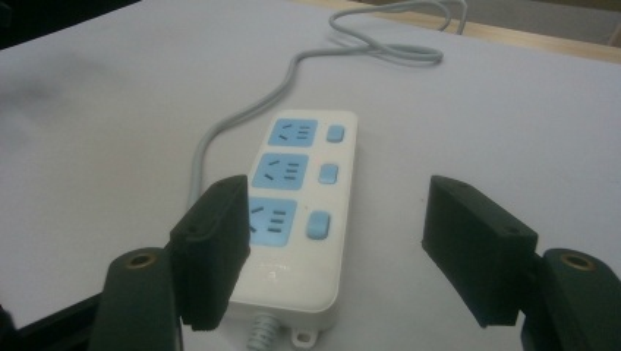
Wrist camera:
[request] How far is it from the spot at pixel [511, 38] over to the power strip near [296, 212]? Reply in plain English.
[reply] Straight-line distance, the spot at pixel [511, 38] to the power strip near [296, 212]: 16.0 in.
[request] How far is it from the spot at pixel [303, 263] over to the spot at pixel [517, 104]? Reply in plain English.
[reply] Straight-line distance, the spot at pixel [303, 263] to the spot at pixel [517, 104]: 10.3 in.
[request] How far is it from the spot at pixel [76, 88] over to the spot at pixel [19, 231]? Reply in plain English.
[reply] Straight-line distance, the spot at pixel [76, 88] to the spot at pixel [19, 231]: 8.5 in.
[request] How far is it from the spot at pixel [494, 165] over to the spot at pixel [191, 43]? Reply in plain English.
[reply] Straight-line distance, the spot at pixel [494, 165] to the spot at pixel [191, 43]: 16.1 in.
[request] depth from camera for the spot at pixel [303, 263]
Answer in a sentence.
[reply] Measured from the camera, the spot at pixel [303, 263] is 6.7 in away.
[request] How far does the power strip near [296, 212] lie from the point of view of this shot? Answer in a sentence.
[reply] The depth of the power strip near [296, 212] is 7.6 in.
